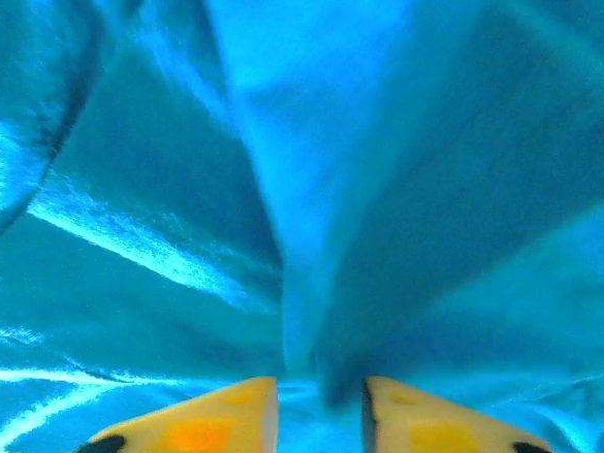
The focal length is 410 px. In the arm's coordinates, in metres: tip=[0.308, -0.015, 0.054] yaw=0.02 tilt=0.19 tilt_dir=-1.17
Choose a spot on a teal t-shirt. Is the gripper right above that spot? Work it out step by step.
Teal t-shirt: at (298, 206)
Going straight down, the gripper lands at: (312, 331)
Gap right in the picture: about -0.001 m
Gap up in the picture: about 0.034 m
Picture right, in the arm's axes = (cos(yaw), sin(yaw)) = (cos(0.02), sin(0.02)) = (1.000, 0.020)
Picture up, in the arm's axes = (-sin(yaw), cos(yaw)) = (-0.020, 1.000)
Move = gap right * picture right + gap up * picture up = -0.001 * (1.000, 0.020) + 0.034 * (-0.020, 1.000) = (-0.002, 0.034) m
Goal = tip + move = (0.308, -0.015) + (-0.002, 0.034) = (0.306, 0.019) m
Length of the move = sqrt((-0.002)^2 + 0.034^2) = 0.034 m
Lined up (within 0.02 m)? 0.034 >= 0.02, so no
